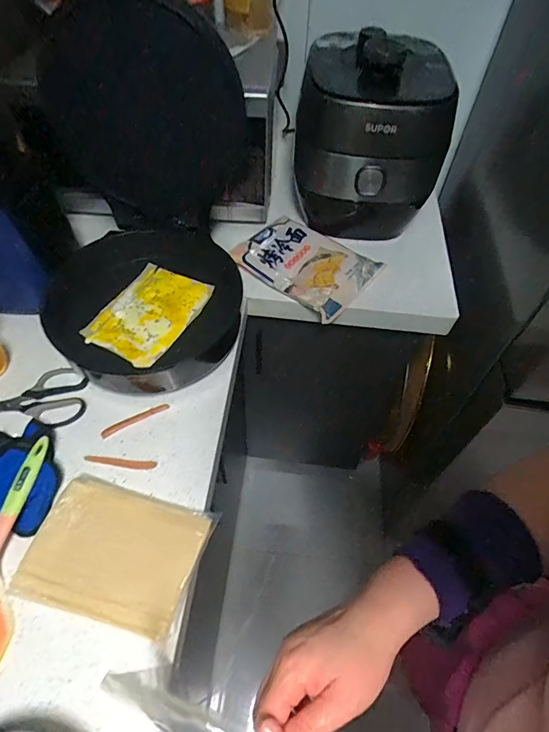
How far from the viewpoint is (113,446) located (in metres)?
0.604

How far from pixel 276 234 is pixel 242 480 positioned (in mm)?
879

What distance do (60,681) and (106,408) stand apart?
33.2cm

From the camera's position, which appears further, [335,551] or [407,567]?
[335,551]

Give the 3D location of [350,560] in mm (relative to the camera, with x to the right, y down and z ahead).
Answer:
(262, 676, 1461)

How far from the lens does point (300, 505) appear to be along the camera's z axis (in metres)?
1.475

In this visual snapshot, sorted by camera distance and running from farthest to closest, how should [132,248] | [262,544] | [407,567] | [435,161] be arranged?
[262,544] → [435,161] → [132,248] → [407,567]

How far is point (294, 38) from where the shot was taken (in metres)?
1.070

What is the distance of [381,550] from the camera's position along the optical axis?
1466 millimetres

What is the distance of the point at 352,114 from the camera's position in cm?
70.6

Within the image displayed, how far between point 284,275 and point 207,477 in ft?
1.374

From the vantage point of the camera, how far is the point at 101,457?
59.3 centimetres

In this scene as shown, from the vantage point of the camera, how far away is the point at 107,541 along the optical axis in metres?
0.520

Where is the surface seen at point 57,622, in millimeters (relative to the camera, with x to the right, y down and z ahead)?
(-248, 293, 481)

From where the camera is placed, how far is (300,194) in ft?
2.917

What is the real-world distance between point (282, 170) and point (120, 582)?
1073 millimetres

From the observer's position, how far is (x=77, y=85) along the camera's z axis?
720 mm

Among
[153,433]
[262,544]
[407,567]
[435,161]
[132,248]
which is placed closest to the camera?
[407,567]

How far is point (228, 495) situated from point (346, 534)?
1.433ft

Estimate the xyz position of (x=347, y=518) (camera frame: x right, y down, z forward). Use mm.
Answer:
(257, 538, 1486)

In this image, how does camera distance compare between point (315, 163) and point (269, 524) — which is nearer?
point (315, 163)

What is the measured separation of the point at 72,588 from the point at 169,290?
17.78 inches

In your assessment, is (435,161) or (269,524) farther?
(269,524)
